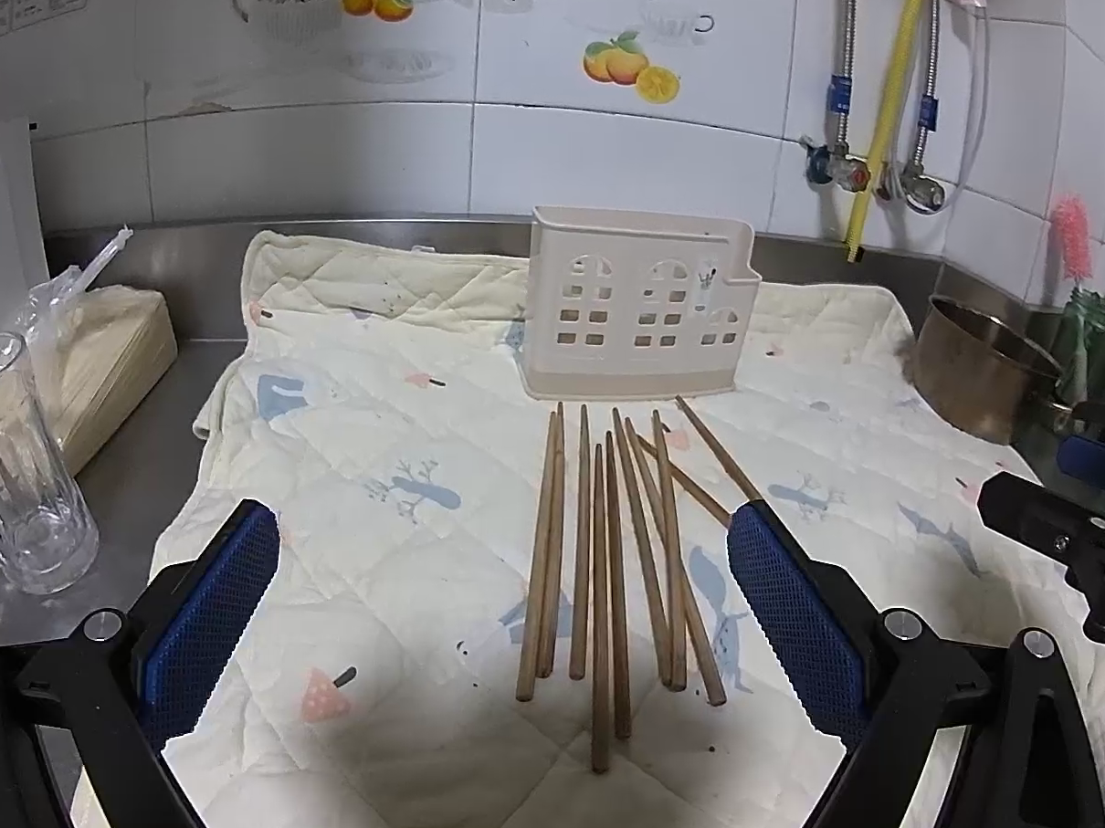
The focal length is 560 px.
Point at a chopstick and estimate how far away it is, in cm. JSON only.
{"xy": [623, 443], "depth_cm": 39.3}
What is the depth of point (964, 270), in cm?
55.4
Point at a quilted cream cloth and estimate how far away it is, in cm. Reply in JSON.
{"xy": [363, 760], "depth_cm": 17.8}
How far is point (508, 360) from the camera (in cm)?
49.8
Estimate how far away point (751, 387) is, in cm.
48.1
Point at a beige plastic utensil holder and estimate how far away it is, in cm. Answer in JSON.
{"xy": [637, 307], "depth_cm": 41.7}
